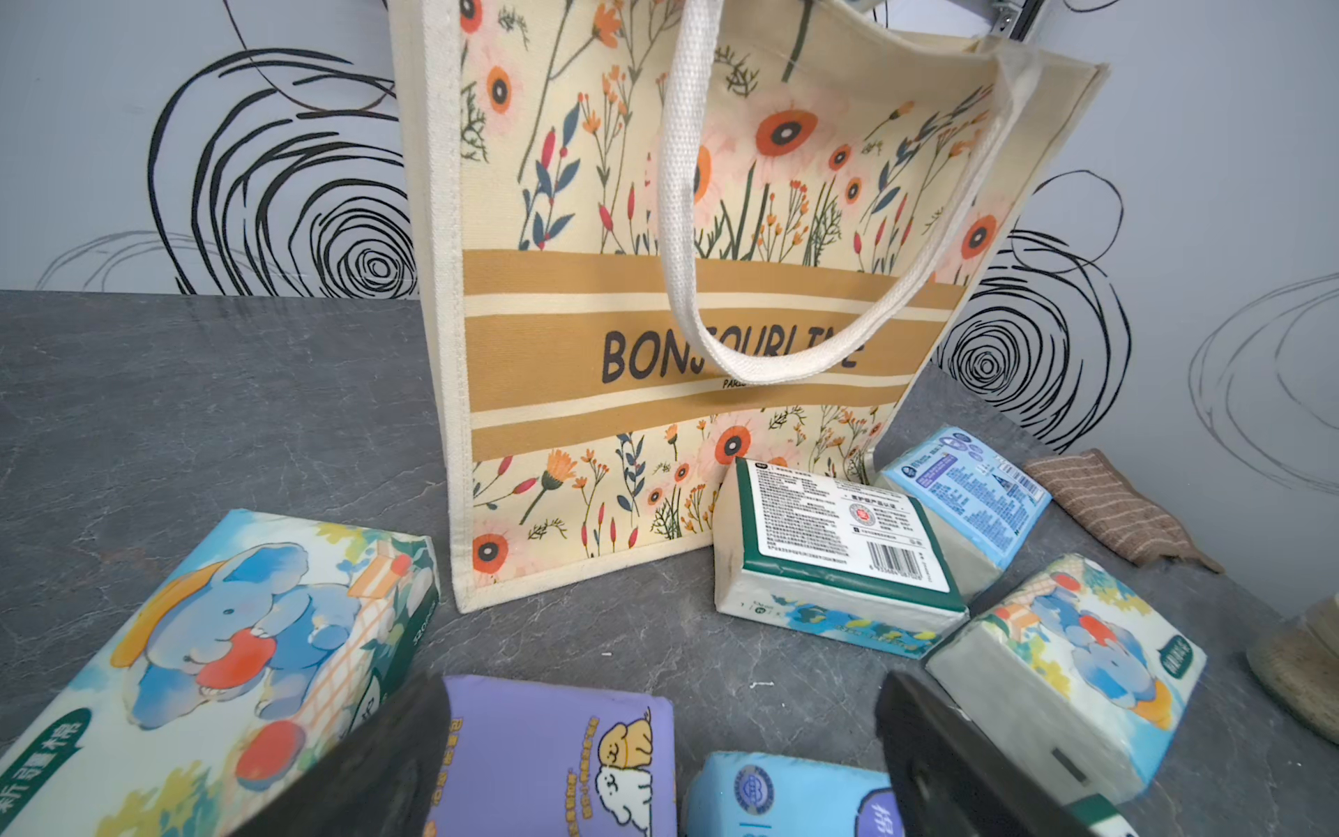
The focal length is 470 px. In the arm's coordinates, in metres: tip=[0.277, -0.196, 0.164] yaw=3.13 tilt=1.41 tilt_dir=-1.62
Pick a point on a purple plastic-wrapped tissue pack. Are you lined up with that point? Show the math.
Purple plastic-wrapped tissue pack: at (549, 753)
Going straight down, the gripper lands: below the picture
Error right in the picture ≈ -0.017 m
Error up in the picture ≈ 0.025 m
Picture right, in the arm's axes = (cos(yaw), sin(yaw)) = (cos(3.13), sin(3.13)) = (-1.000, 0.012)
Picture up, in the arm's axes = (-sin(yaw), cos(yaw)) = (-0.012, -1.000)
Move = error right × picture right + error up × picture up = -0.017 × (-1.000, 0.012) + 0.025 × (-0.012, -1.000) = (0.017, -0.025) m
New position = tip + move = (0.277, -0.196) + (0.017, -0.025) = (0.294, -0.221) m
Distance to move = √(0.017² + (-0.025)²) = 0.030 m
Lined up (within 0.02 m)? 0.030 ≥ 0.02, so no
